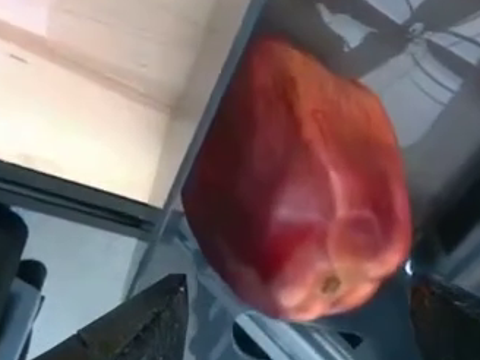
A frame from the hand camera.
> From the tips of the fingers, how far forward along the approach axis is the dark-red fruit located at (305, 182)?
About 2.3 centimeters
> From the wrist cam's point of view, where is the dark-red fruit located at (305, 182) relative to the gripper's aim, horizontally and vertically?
Left by 0.1 centimeters and up by 2.1 centimeters
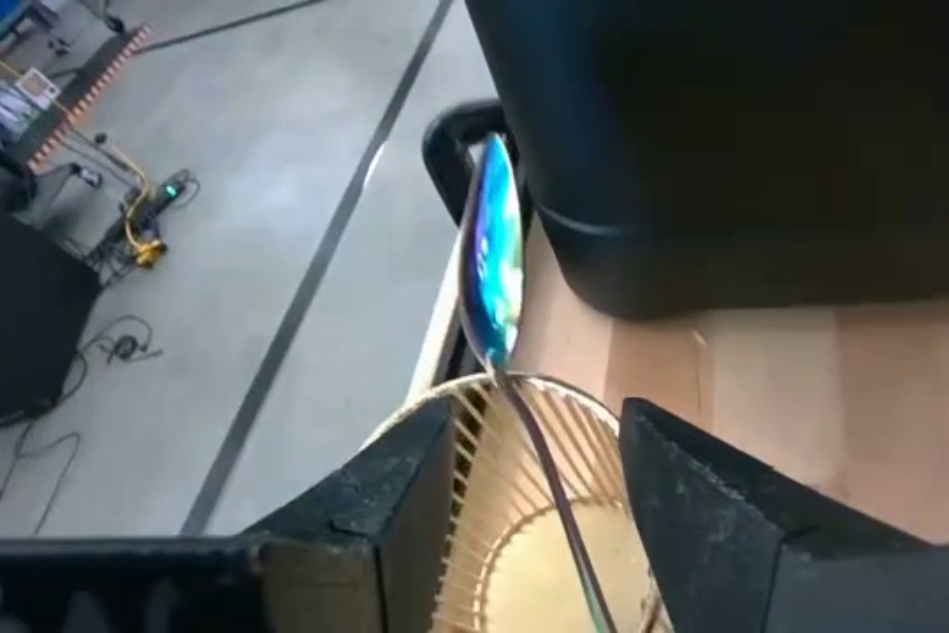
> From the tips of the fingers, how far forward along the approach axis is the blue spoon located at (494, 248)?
About 3.5 centimeters
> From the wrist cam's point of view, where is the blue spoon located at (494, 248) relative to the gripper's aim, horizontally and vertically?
Left by 0.8 centimeters and up by 2.6 centimeters
